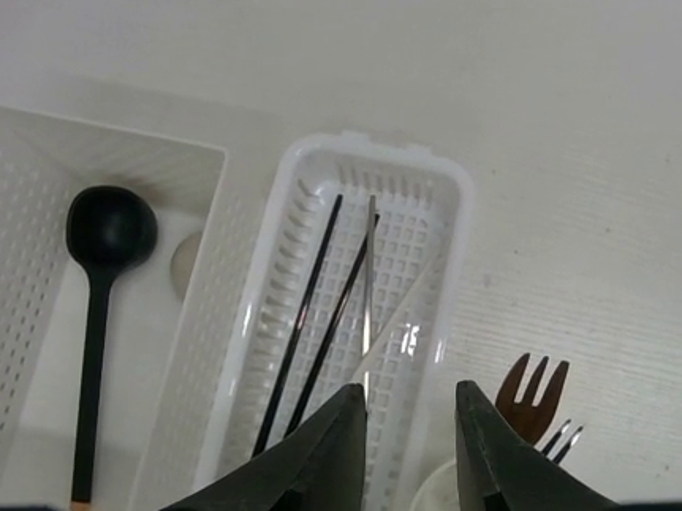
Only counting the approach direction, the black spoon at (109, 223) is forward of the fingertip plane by 16.9 centimetres.
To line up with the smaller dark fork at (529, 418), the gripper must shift right.
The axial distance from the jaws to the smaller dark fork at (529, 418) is 4.7 centimetres.
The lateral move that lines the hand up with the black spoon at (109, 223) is 16.5 centimetres left.
